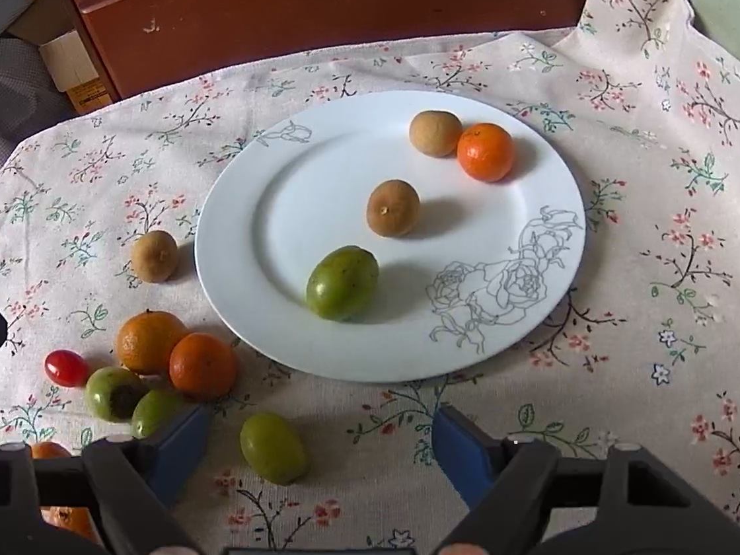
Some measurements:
<question>If each half of the frame held a separate inventory, which half's inventory, left or right, would be missing the white plate located at (491, 256)?
[A] left
[B] right</question>
<answer>[A]</answer>
<question>Sliding the camera sideways to get the flowered cloth located at (700, 335) out of the shot quickest, which way should it move, right or left?
[A] left
[B] right</question>
<answer>[A]</answer>
<question>Does a push to the right in the image carry the red cherry tomato located at (65, 366) away from or toward the green fruit located at (341, 285)?
[A] toward
[B] away from</question>
<answer>[A]</answer>
<question>With the camera turning leftward, would whatever is at the centre of the current view leave the shot later or earlier than the white plate located at (491, 256)?
[A] later
[B] earlier</question>
<answer>[A]</answer>
<question>Imagine looking back at the camera from the far side of the scene. Would the green fruit located at (341, 285) be on your right or left compared to the red cherry tomato located at (65, 366)?
[A] right
[B] left</question>
<answer>[B]</answer>
